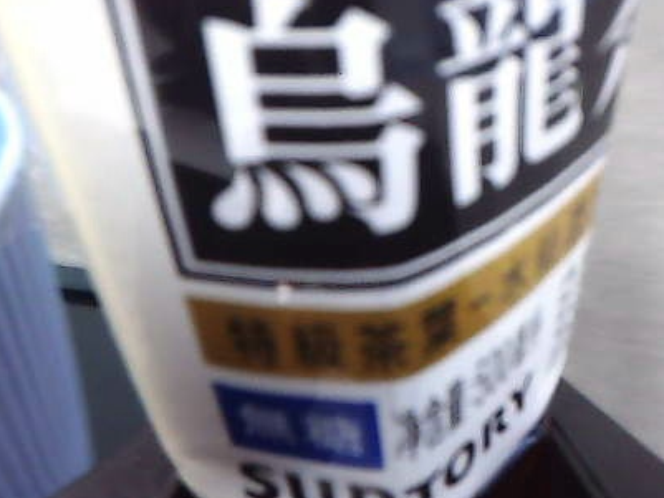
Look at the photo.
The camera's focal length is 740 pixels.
Could you check if the spot at pixel (618, 201) is closer to the camera than 20 cm?
A) No
B) Yes
Answer: A
How far off is the spot at pixel (603, 452) from whoever took this picture?
A) 8.6 cm
B) 18.2 cm
Answer: A
Give me the range from the camera to the spot at pixel (651, 497).
A) 7.7 cm
B) 5.2 cm
Answer: A
Quick one: depth of the spot at pixel (24, 450)?
A) 22.9 cm
B) 34.1 cm
C) 50.9 cm
D) 15.3 cm
Answer: D
Depth-wise, which is further back, the spot at pixel (255, 455) or the spot at pixel (22, 321)?
A) the spot at pixel (22, 321)
B) the spot at pixel (255, 455)
Answer: A
Range to the spot at pixel (525, 341)?
A) 0.8 cm
B) 1.6 cm
C) 3.4 cm
D) 7.3 cm
Answer: D
What is the direct line distance between the spot at pixel (22, 321) and the spot at pixel (525, 341)?
A) 17.5 cm
B) 30.3 cm
C) 10.1 cm
Answer: C
